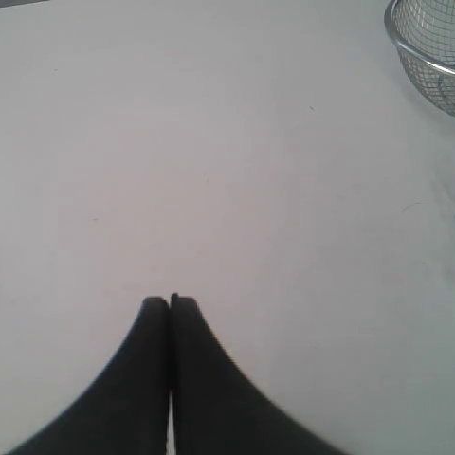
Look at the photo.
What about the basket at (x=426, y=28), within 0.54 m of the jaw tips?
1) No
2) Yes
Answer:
2
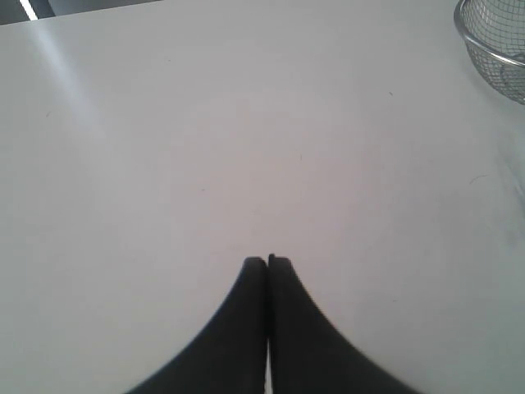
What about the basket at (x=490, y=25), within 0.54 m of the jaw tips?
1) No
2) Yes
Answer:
2
